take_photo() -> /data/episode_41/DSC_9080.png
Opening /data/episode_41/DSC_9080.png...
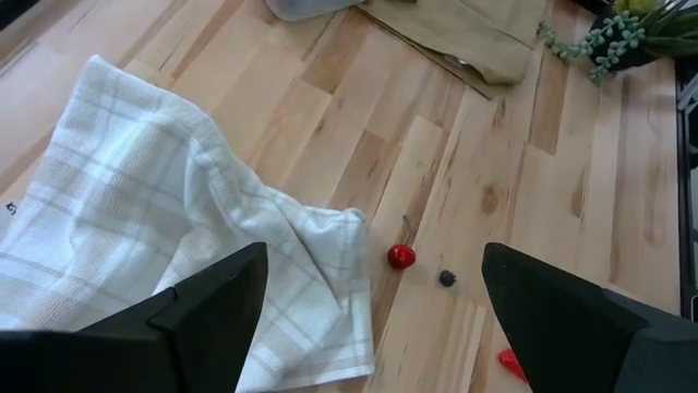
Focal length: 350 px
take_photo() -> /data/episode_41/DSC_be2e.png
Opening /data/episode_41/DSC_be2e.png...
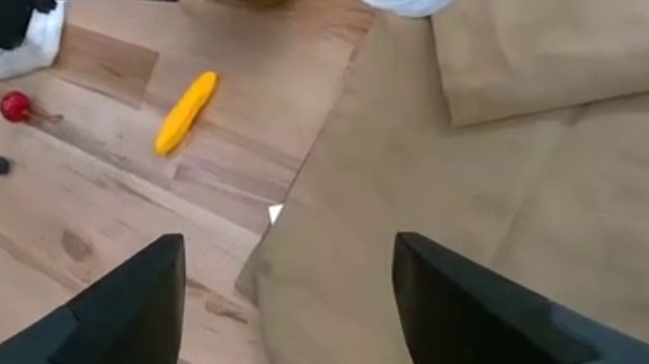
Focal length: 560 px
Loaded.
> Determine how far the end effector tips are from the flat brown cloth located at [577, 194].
0.223 metres
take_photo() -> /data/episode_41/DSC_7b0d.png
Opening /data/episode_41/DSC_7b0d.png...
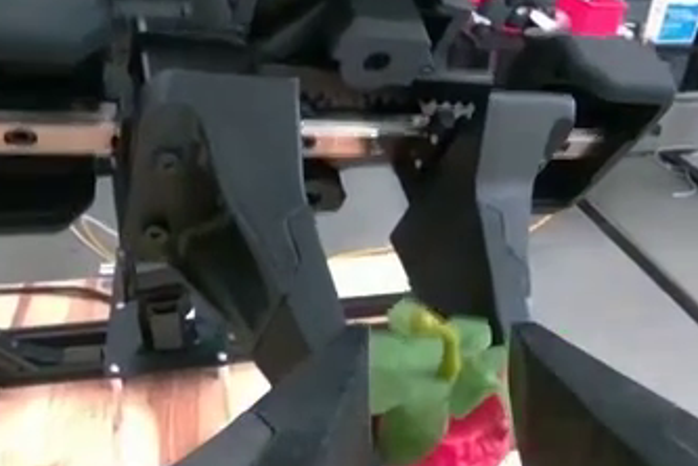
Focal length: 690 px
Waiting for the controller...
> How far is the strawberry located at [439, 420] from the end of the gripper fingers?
0.032 metres
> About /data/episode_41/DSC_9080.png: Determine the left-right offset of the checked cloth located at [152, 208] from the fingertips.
0.146 metres left
